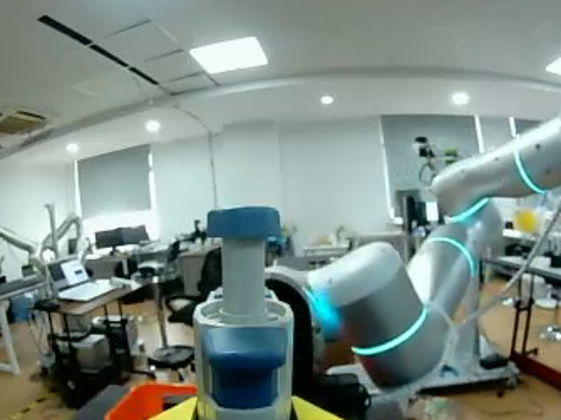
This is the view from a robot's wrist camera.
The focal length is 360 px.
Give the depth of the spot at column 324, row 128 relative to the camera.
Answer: 5.34 metres from the camera.
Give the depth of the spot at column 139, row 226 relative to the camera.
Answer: 5.53 metres from the camera.
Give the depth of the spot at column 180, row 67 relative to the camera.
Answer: 3.17 metres from the camera.
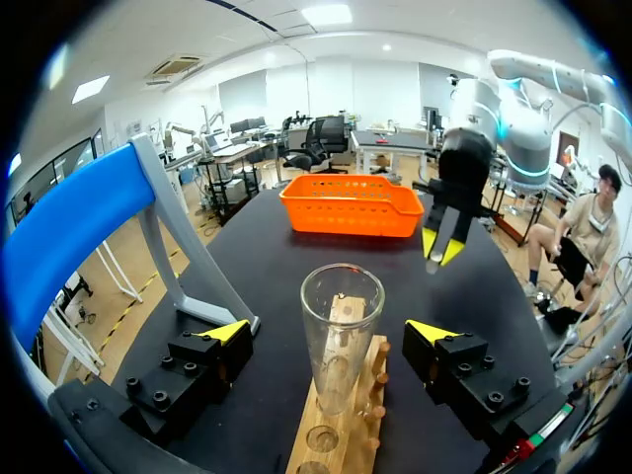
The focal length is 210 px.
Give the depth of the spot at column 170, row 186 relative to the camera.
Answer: 0.15 metres from the camera.
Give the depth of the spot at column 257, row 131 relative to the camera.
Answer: 4.44 metres from the camera.
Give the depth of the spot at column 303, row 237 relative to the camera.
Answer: 0.44 metres from the camera.
